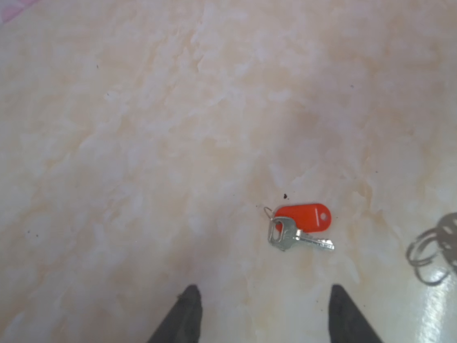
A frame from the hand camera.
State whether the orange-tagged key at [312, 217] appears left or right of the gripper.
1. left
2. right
2. right
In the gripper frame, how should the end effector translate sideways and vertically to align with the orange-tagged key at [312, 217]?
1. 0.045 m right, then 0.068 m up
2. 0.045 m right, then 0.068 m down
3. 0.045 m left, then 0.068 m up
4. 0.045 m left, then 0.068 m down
2. 0.045 m right, then 0.068 m down
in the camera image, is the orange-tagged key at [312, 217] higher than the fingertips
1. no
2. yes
2. yes
